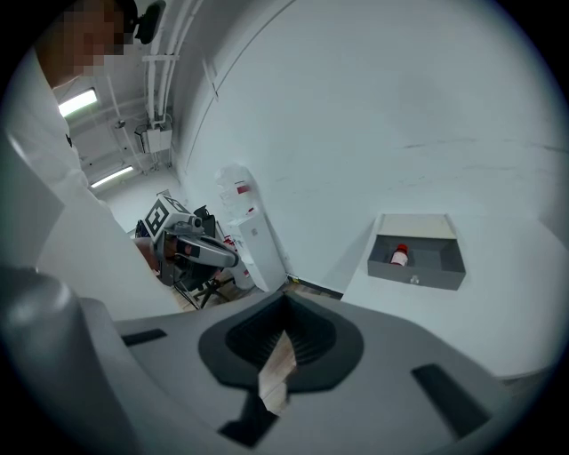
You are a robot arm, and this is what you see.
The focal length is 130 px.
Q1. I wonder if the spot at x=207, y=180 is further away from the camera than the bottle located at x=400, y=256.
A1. Yes.

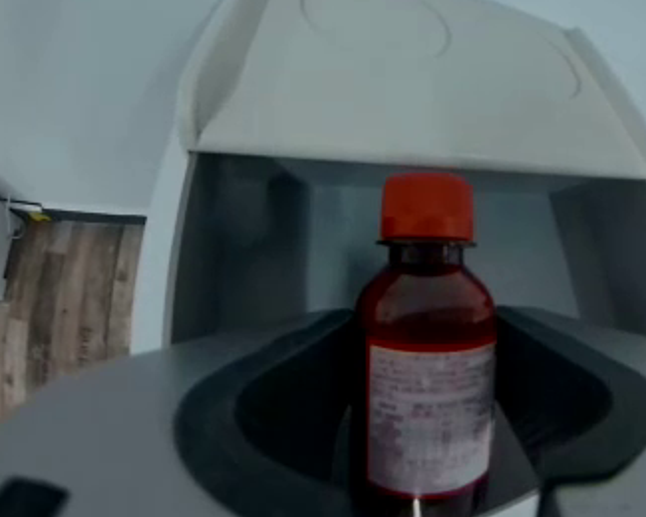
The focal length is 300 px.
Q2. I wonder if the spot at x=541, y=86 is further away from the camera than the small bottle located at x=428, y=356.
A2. Yes.

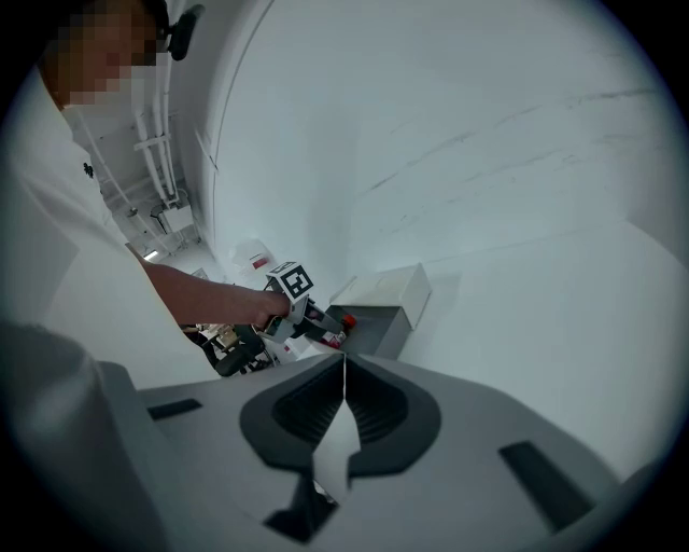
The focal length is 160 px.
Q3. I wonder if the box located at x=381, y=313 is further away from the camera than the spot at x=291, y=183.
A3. No.

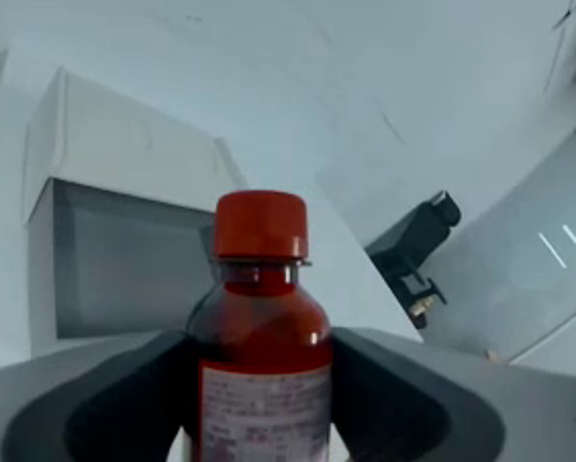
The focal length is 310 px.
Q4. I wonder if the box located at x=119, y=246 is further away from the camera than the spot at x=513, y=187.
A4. No.

